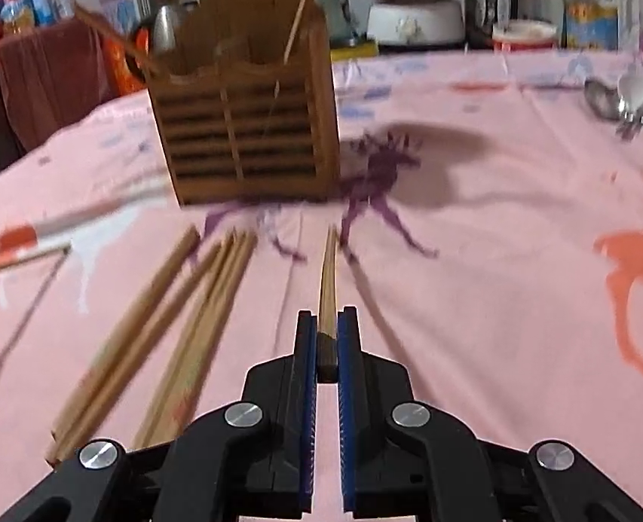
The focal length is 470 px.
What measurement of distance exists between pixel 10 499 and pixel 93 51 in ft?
7.50

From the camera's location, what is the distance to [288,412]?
88mm

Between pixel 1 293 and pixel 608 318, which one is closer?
pixel 608 318

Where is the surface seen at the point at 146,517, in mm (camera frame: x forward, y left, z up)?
(69, 31, -46)

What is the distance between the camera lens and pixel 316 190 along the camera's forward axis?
36.9 centimetres

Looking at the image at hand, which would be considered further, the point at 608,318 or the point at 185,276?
the point at 185,276

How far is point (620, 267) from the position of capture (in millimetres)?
234

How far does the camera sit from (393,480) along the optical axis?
7.2cm

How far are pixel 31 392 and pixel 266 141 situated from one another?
25.1 cm

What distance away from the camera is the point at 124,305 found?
289 millimetres

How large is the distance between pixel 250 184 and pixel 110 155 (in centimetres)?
28.3

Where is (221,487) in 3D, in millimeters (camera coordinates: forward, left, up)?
(66, 15, -36)

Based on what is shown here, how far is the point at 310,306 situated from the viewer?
0.27m

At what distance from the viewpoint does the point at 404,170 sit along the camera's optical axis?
39.1 cm

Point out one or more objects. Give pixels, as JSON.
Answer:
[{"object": "plain chopstick", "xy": [328, 278]}]

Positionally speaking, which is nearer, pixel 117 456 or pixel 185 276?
pixel 117 456

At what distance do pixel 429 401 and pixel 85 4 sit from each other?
288.6 cm

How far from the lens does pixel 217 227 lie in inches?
14.02
